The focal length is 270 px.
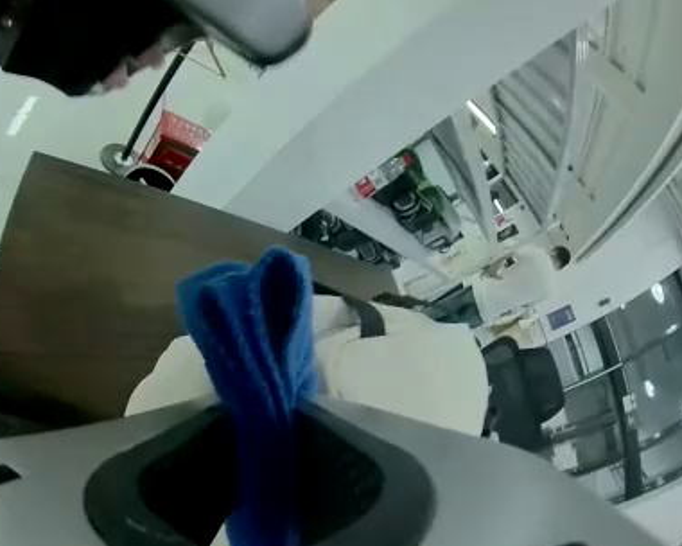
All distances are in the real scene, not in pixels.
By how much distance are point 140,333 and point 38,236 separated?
0.121 m

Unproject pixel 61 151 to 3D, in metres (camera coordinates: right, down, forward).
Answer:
(-1.479, -0.672, 0.886)

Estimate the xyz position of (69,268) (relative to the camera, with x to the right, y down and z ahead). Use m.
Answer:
(-0.211, -0.001, 0.145)

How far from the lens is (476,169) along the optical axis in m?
0.874

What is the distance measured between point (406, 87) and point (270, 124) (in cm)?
24.9

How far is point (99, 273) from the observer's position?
167mm

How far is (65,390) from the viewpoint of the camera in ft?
0.382

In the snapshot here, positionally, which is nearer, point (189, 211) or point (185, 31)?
point (185, 31)

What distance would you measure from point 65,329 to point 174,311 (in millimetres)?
99

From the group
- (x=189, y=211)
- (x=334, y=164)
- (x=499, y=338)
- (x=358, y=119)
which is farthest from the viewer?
(x=499, y=338)

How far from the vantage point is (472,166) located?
0.850 metres

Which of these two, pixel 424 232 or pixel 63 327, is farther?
pixel 424 232

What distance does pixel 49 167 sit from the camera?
0.146 meters

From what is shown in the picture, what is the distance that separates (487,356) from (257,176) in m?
1.310

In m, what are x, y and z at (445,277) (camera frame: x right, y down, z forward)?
(0.822, 0.038, 2.154)

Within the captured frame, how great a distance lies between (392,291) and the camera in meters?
0.732

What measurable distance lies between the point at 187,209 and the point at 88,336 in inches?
7.27

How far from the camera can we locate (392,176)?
0.869m

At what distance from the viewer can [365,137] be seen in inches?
18.78

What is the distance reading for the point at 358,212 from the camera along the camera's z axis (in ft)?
3.050

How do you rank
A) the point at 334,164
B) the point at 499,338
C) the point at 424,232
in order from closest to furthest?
1. the point at 334,164
2. the point at 499,338
3. the point at 424,232

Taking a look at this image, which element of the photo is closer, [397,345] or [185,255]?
[397,345]
